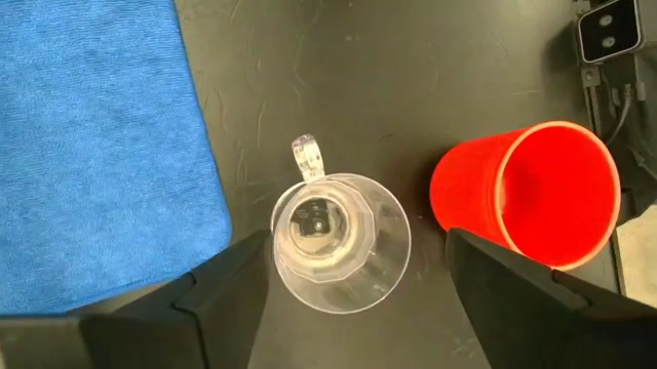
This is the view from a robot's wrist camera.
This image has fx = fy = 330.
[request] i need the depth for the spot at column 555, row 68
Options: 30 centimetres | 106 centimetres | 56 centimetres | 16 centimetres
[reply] 30 centimetres
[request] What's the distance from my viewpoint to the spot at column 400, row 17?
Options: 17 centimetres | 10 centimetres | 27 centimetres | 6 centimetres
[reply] 27 centimetres
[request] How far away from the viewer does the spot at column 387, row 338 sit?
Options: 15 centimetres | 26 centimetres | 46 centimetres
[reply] 26 centimetres
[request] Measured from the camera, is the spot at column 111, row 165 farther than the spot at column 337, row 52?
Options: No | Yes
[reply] No
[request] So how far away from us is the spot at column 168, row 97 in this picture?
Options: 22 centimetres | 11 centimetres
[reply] 22 centimetres
